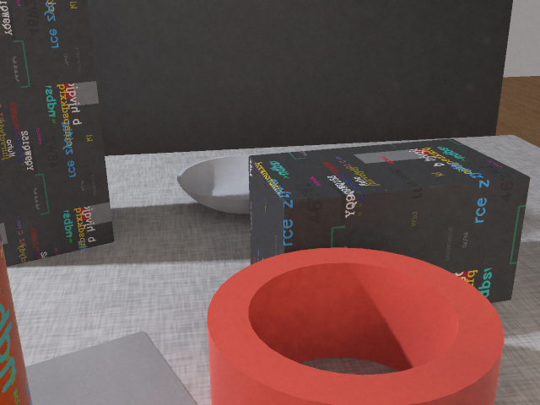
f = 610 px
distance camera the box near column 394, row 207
Approx. 28.4 centimetres
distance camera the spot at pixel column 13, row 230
Approx. 35.9 centimetres
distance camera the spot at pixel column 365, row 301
Approx. 26.4 centimetres
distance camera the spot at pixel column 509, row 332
Approx. 29.6 centimetres
